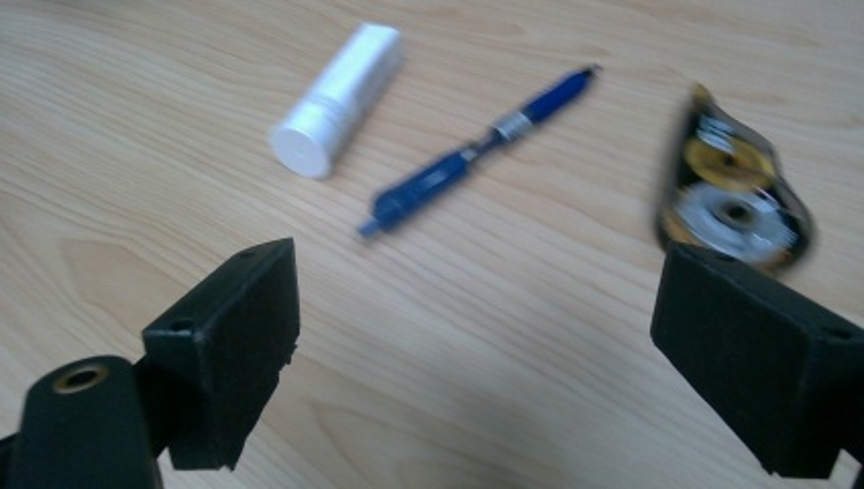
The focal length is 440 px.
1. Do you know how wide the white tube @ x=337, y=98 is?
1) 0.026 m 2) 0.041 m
1
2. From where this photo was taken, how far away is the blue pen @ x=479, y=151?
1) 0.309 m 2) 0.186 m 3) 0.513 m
2
